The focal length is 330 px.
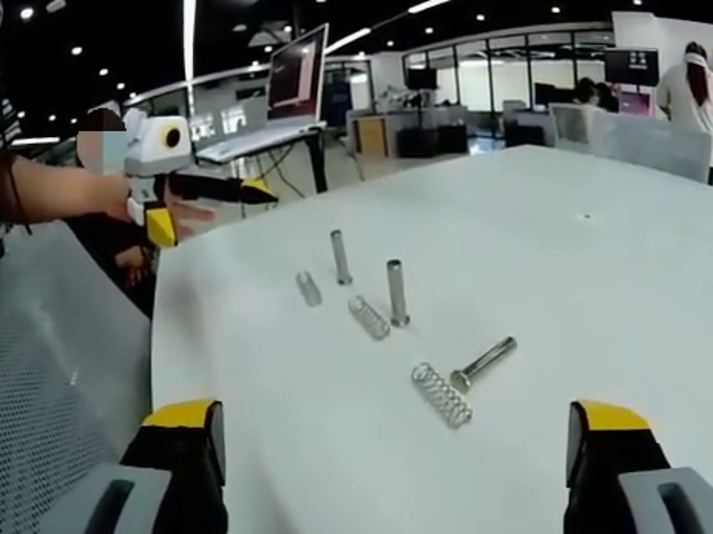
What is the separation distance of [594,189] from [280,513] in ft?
2.346

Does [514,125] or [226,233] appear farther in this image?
[514,125]

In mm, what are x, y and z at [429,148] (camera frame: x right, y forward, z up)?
(1150, 4900, 1896)

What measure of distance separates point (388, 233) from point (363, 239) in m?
0.036

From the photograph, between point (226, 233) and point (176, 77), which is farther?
point (176, 77)

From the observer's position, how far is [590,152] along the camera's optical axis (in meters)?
0.865

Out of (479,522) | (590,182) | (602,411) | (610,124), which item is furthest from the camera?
(610,124)

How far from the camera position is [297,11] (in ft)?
2.597

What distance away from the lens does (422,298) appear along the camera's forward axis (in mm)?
300

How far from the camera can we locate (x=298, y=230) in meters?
0.524

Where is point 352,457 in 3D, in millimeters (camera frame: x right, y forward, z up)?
(-4, 167, -110)

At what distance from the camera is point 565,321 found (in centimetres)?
23.0

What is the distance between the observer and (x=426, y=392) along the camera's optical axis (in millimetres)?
201

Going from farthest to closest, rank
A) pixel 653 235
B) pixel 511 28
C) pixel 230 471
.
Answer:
pixel 511 28, pixel 653 235, pixel 230 471

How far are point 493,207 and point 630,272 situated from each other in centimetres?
26.0

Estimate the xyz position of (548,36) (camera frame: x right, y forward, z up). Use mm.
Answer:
(3105, 3732, 3900)

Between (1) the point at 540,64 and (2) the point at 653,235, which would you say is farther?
(1) the point at 540,64

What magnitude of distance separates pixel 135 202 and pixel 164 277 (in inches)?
8.31

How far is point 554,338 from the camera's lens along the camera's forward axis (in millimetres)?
216

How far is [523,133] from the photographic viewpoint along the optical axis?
159.56 inches

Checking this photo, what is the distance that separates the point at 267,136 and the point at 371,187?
266 millimetres

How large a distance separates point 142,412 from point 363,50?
6144 millimetres

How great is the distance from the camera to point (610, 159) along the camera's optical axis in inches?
30.92
